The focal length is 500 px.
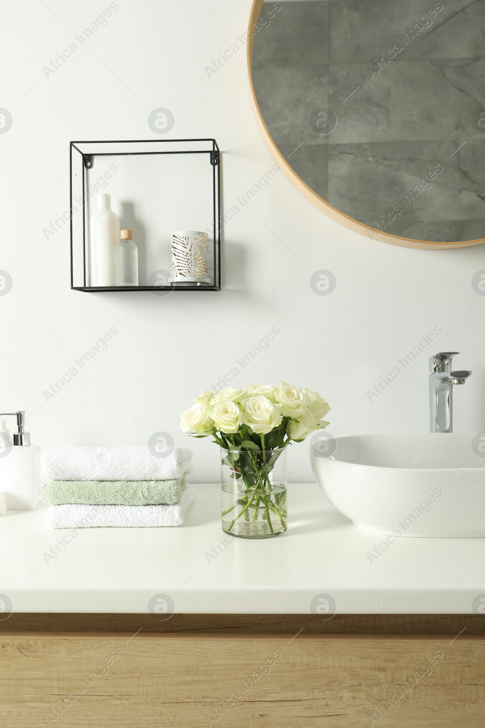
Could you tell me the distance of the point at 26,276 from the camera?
1.18 metres

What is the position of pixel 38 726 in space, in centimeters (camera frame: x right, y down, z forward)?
(-27, 47, 65)

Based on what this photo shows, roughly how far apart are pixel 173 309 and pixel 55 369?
12.4 inches

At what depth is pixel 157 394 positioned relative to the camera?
118 centimetres

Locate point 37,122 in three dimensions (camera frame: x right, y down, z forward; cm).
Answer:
(-48, -57, 117)

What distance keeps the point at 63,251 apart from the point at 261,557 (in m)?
0.83

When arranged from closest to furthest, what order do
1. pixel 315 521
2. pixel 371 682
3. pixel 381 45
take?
pixel 371 682
pixel 315 521
pixel 381 45

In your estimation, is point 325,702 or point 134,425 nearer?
point 325,702

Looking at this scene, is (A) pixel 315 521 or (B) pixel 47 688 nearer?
(B) pixel 47 688

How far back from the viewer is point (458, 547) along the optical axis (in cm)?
77

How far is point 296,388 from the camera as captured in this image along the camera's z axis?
0.82 metres

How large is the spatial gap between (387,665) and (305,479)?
0.54 metres

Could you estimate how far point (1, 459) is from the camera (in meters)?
1.01

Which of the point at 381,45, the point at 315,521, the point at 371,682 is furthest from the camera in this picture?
the point at 381,45

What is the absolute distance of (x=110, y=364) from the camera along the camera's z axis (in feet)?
3.87

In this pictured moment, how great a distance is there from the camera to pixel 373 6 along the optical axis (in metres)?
1.11

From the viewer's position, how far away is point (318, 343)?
3.80 ft

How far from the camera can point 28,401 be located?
3.89ft

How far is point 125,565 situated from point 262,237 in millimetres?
758

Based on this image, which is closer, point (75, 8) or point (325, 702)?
point (325, 702)

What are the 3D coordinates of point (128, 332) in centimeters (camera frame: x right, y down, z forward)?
(-27, -7, 117)

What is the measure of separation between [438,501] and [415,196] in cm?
70

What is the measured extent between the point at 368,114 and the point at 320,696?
1114 mm
